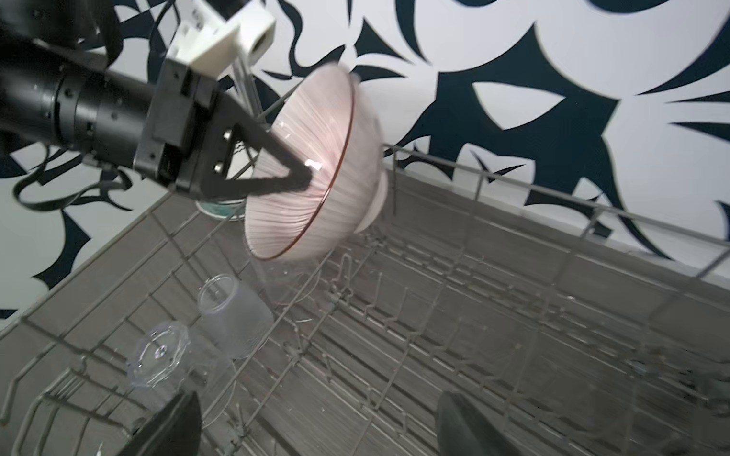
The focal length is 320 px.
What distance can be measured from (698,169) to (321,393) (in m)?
0.509

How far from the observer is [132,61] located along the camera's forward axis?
0.556m

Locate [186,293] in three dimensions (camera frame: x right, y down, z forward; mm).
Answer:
(-296, 101, 499)

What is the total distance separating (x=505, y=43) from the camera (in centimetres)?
45.5

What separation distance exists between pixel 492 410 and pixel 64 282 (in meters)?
0.711

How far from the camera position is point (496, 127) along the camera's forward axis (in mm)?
528

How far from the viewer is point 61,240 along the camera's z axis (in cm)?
55.2

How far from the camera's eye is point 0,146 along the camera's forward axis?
0.175m

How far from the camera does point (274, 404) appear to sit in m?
0.387

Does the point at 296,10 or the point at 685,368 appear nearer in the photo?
the point at 685,368

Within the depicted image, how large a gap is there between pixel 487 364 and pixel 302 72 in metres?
0.595

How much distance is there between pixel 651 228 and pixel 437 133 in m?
0.321

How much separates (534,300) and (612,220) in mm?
179

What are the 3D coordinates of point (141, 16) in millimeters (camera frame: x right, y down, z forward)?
(-414, -366, 543)

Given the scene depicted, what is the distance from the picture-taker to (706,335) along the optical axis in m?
0.414

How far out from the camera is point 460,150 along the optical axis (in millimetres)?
585

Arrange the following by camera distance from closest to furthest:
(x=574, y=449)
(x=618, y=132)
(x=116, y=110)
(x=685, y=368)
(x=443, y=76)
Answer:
(x=116, y=110), (x=574, y=449), (x=685, y=368), (x=618, y=132), (x=443, y=76)

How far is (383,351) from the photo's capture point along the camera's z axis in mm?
420

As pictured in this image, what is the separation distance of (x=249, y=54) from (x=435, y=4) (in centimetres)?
34.7

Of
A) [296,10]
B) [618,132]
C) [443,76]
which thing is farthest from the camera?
[296,10]

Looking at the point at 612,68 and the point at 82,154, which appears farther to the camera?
the point at 612,68

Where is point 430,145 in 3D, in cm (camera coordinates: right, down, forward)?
(11.4, -14.2, 61.2)

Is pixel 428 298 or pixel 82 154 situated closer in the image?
pixel 82 154
